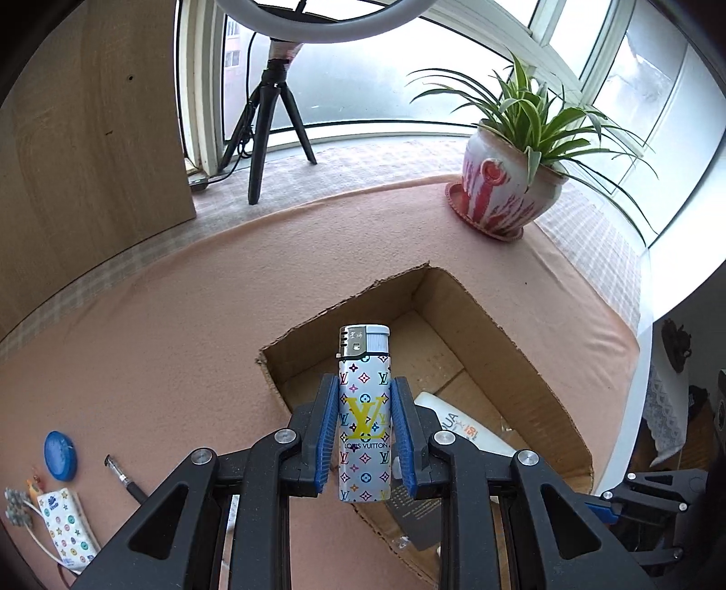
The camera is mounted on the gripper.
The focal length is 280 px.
**Quick check: how far is the white lighter located at 364,409 from the open cardboard box located at 513,345 (cm)? Leave out the unit.**
15.4

**Give the depth of the open cardboard box located at 513,345 relative to the camera. (in cm) Leave out the unit.**
20.4

**Estimate the distance from the camera to the white lighter located at 364,409. (in cm) Leave out the unit.**
11.0

